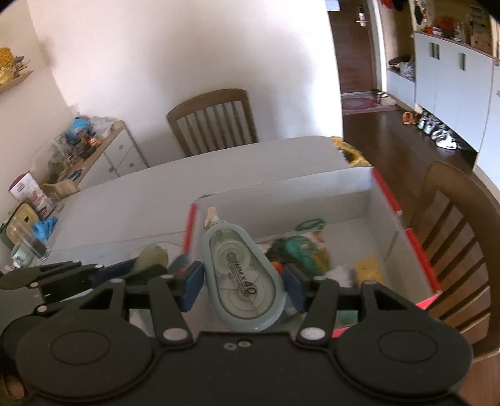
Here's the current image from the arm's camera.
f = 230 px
1. For a two-finger grasp, how wide is the grey-blue correction tape dispenser? Reply in plain English.
Side to side, the width of the grey-blue correction tape dispenser is about 4.2 cm.
